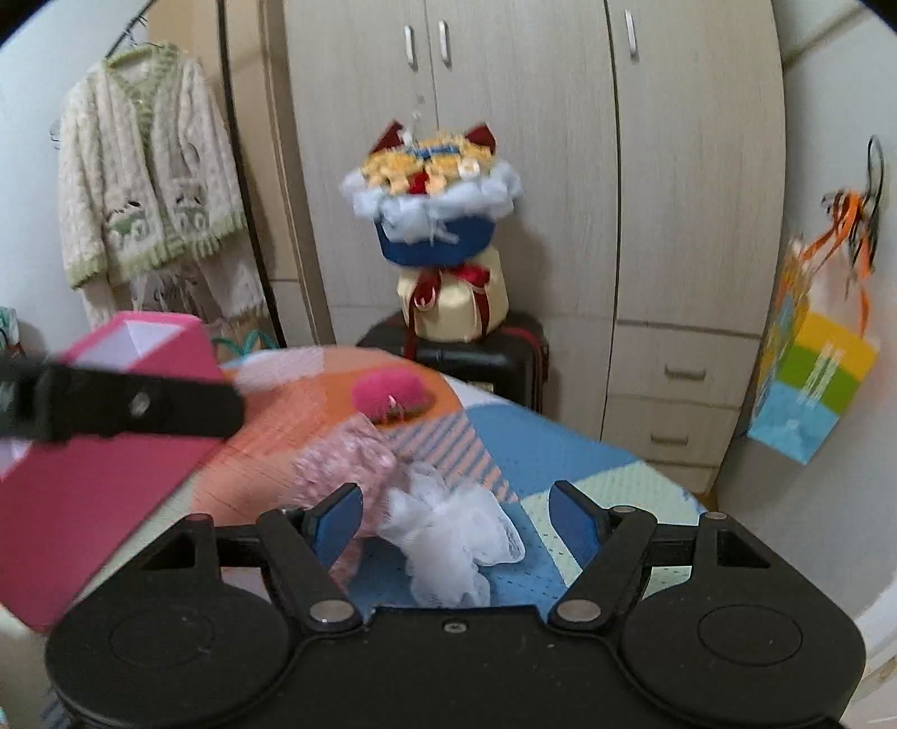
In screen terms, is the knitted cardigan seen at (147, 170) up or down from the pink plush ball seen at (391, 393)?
up

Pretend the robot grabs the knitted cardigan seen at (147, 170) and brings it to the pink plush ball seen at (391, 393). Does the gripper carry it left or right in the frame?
right

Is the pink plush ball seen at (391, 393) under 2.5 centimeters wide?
No

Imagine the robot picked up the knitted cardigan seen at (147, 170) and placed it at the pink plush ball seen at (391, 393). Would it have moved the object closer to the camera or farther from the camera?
closer

